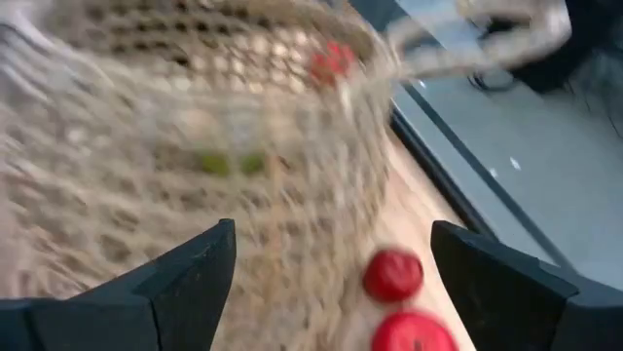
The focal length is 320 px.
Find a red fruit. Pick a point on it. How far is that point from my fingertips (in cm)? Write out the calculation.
Where the fingertips would meet: at (339, 231), depth: about 10.9 cm
Red fruit: at (410, 331), depth: about 27.2 cm
Forward = object depth - fingertip depth = 27.2 - 10.9 = 16.3 cm
Right of the fingertips: about 7.8 cm
Down from the fingertips: about 11.5 cm
Straight-line distance = sqrt(forward^2 + right^2 + down^2) = sqrt(16.3^2 + 7.8^2 + 11.5^2) = 21.4 cm
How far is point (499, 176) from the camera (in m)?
1.62
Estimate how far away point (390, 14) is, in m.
2.51
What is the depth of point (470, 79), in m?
2.10
